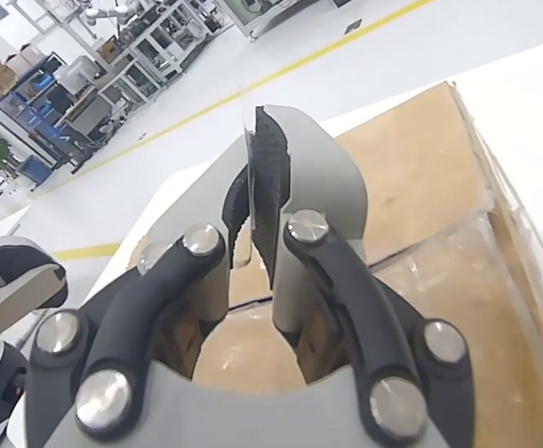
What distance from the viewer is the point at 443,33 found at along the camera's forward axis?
1.71 meters

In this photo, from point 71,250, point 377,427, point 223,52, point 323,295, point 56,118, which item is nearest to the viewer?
point 377,427

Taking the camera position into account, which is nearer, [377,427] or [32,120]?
[377,427]

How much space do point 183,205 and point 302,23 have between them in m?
3.49

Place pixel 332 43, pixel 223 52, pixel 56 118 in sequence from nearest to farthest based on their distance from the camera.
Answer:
pixel 332 43, pixel 223 52, pixel 56 118

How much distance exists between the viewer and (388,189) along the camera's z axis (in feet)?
0.68

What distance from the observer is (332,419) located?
64 mm

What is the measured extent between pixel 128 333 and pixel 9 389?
2.36 meters

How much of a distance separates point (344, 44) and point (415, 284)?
2.50 m

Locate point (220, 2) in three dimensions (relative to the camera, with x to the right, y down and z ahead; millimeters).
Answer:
(-527, -2153, 3536)

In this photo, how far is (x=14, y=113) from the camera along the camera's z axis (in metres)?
4.92

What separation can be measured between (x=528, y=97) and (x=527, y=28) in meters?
1.34

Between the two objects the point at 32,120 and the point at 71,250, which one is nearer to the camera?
the point at 71,250

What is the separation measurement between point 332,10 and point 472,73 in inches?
111.58

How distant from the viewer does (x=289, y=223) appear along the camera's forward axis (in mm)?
88

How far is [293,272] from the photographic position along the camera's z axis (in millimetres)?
89

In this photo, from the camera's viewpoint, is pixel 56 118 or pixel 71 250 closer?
pixel 71 250

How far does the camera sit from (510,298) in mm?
136

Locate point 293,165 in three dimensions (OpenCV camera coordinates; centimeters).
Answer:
(0.5, -1.4, 10.0)

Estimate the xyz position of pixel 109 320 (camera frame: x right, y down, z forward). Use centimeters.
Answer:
(-2.9, 1.7, 7.3)

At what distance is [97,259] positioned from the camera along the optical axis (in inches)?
107.09

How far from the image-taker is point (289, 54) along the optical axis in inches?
112.84

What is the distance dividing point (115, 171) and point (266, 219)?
13.743ft
